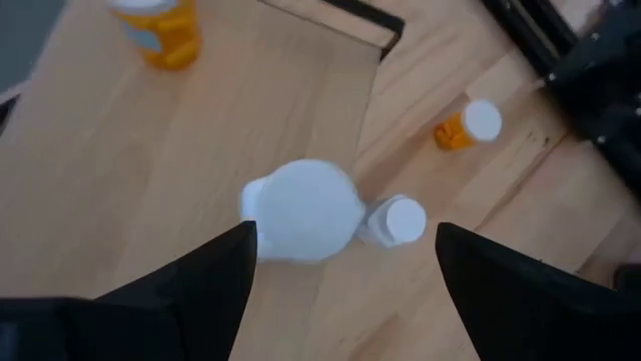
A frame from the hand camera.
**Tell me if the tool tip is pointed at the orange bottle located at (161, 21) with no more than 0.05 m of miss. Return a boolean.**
False

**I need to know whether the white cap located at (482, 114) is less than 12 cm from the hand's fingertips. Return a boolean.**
False

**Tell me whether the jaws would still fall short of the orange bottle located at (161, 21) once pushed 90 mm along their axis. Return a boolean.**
False

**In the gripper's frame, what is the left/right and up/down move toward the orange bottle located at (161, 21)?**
0.087 m left and 0.076 m up

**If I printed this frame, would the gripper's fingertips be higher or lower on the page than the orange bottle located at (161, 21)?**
Lower

